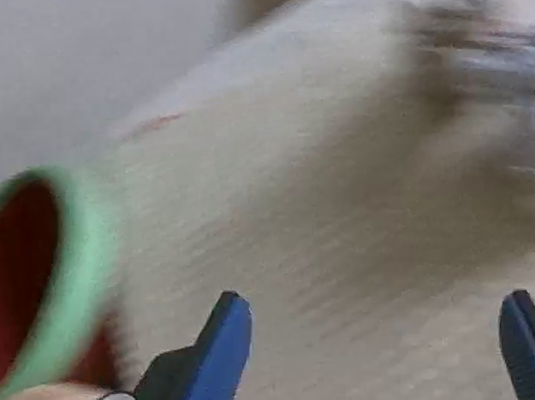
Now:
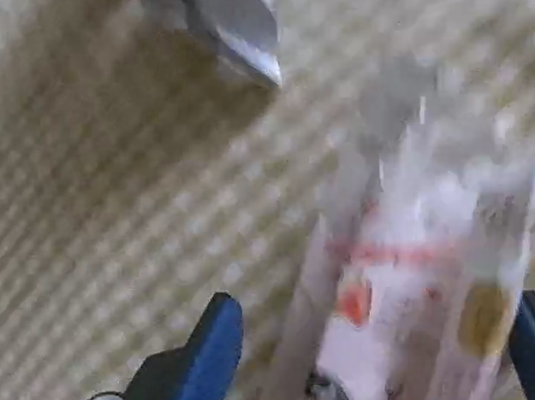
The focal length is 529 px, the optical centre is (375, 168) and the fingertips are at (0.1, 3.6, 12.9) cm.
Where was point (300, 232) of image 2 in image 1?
out of view
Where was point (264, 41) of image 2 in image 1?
out of view
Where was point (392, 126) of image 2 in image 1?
out of view
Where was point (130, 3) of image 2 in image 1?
[447, 137]
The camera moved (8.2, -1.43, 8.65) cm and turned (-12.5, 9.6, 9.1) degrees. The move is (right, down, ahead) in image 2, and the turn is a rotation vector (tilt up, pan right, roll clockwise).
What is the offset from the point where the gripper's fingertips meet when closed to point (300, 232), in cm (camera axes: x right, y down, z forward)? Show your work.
In image 1: out of view, so can't triangulate
Depth ≈ 14.2 cm
Right of the camera = (x - centre x) * depth / focal length = (300 - 375) * 14.2 / 529 = -2.0 cm
Down from the camera = (y - centre y) * depth / focal length = (232 - 168) * 14.2 / 529 = 1.7 cm
Offset = (right, down, depth) - fingertips = (-2.0, 1.7, 14.2) - (0.1, 3.6, 12.9) = (-2.1, -1.9, 1.3) cm
Between the fingers? no
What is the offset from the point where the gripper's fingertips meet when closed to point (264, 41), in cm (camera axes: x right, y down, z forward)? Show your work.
In image 1: out of view, so can't triangulate
Depth ≈ 14.5 cm
Right of the camera ≈ -3.2 cm
Down from the camera ≈ -3.6 cm
Offset = (right, down, depth) - fingertips = (-3.2, -3.6, 14.5) - (0.1, 3.6, 12.9) = (-3.3, -7.2, 1.6) cm
Between the fingers? no
